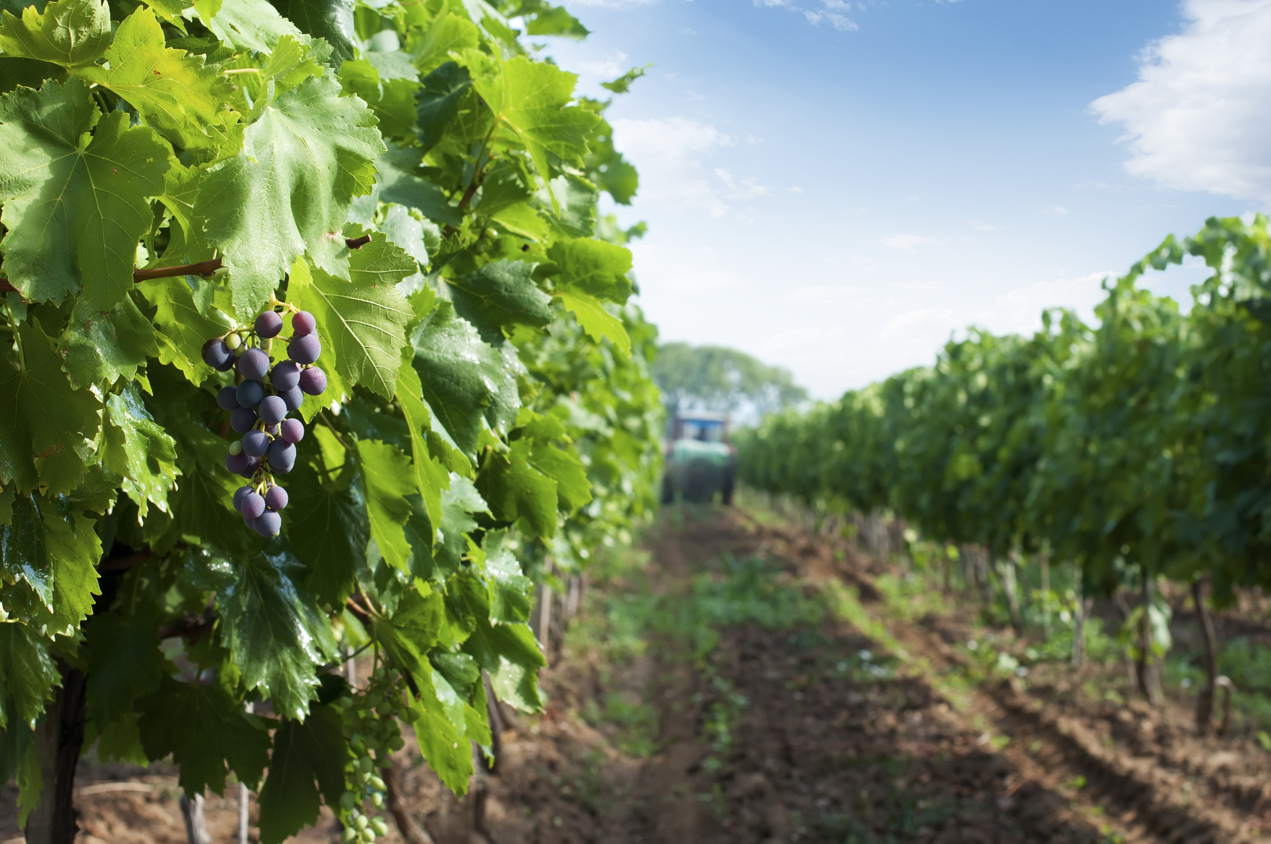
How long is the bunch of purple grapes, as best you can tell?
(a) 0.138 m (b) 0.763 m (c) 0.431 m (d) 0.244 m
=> a
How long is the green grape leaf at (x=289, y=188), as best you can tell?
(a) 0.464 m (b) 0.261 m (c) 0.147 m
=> c
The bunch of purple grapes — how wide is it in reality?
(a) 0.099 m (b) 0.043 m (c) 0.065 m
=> c
